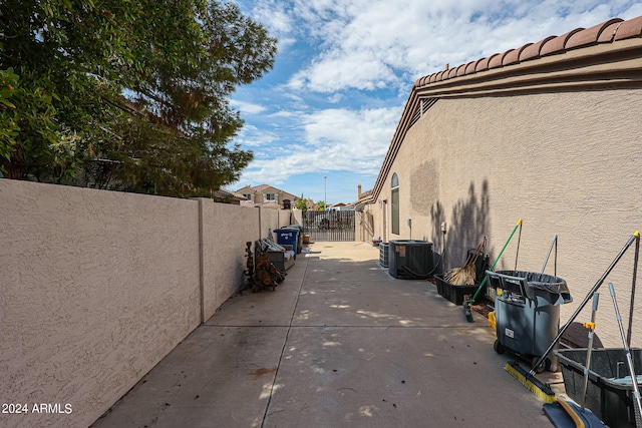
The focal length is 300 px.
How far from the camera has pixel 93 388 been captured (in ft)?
8.59

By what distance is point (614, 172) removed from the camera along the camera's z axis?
333 cm

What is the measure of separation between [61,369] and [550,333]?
471cm

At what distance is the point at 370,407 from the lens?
283 centimetres

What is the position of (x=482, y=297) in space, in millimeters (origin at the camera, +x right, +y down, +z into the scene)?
(3307, 1710, 6066)

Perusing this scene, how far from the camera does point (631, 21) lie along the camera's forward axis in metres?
3.02

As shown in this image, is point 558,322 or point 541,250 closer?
point 558,322

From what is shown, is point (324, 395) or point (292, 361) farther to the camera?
point (292, 361)

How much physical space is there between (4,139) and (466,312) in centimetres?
632

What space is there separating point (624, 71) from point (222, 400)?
5.48 m

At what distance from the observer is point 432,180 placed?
28.7 ft

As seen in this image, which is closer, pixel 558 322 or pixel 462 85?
pixel 558 322

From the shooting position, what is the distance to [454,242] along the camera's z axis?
7484 millimetres

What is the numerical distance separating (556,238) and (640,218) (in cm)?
110

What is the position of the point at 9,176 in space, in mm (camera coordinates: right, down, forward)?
(-5854, -698, 5551)

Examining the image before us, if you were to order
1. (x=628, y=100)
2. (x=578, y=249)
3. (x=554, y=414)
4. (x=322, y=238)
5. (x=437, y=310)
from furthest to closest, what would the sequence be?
1. (x=322, y=238)
2. (x=437, y=310)
3. (x=578, y=249)
4. (x=628, y=100)
5. (x=554, y=414)

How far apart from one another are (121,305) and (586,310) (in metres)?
5.46

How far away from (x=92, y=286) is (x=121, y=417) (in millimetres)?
1227

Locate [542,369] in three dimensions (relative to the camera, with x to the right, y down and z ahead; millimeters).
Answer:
(2547, 1790, 3400)

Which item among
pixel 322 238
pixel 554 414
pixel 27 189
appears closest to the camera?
pixel 27 189

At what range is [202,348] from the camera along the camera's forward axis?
4094mm

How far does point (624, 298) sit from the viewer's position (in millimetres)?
3230

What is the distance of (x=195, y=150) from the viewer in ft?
24.3
